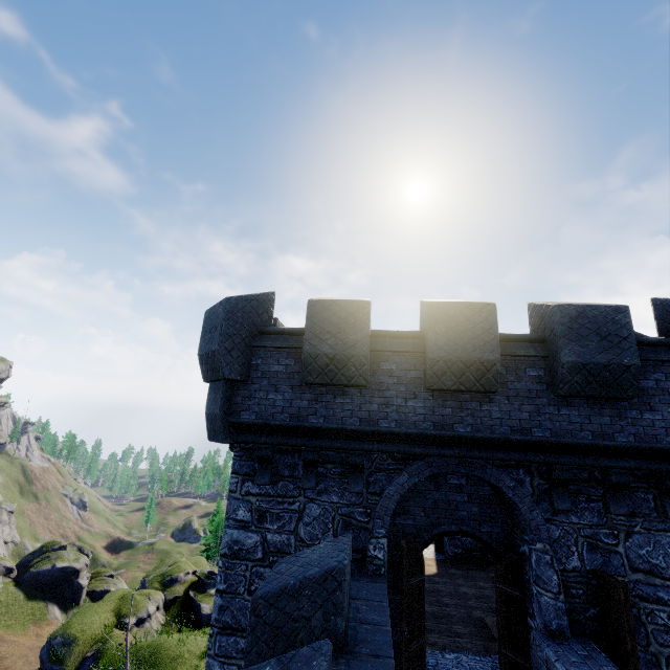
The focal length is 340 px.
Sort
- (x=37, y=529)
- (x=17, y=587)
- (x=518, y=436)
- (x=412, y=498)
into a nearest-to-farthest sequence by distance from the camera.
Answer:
(x=518, y=436), (x=412, y=498), (x=17, y=587), (x=37, y=529)

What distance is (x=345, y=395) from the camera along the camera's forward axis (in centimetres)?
715

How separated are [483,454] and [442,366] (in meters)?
1.91

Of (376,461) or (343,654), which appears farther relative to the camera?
(376,461)

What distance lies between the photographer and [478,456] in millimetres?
6629

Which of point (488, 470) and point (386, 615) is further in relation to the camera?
point (488, 470)

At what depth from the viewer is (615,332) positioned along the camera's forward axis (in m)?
6.45

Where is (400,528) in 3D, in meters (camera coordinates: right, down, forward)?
(1.51, 4.44, 7.71)

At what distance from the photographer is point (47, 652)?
20891 mm

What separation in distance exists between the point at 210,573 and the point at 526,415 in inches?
1390

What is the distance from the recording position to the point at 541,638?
5.91 m

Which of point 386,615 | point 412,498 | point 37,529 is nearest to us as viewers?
point 386,615

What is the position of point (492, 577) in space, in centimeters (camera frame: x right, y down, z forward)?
(468, 720, 995)

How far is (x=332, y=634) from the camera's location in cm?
421

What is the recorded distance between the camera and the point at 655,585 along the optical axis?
6.12m

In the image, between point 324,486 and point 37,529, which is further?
point 37,529

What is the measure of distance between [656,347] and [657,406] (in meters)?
1.25

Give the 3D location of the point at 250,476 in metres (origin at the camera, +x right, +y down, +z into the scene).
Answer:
(-1.85, 3.12, 7.36)

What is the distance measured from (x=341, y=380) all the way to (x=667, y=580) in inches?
274

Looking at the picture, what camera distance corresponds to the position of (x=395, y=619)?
725cm

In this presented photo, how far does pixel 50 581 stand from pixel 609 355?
49.7 m

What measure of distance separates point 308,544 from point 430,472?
9.59 feet

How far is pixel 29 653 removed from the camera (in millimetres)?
26188
